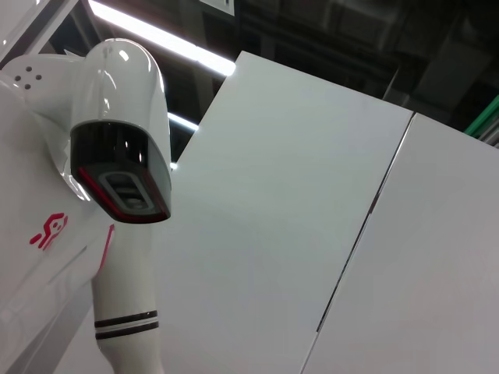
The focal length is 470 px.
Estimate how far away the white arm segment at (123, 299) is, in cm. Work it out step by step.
Actual size ≈ 6.4 cm
Edges: (94, 302), (154, 297)
Apparent size = √((154 - 94)² + (302 - 297)²) = 60 px
Depth = focal length · actual size / apparent size = 470 · 6.4 / 60 = 50.1 cm
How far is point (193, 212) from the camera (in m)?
0.93
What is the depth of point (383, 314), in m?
0.86
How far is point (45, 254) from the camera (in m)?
0.34
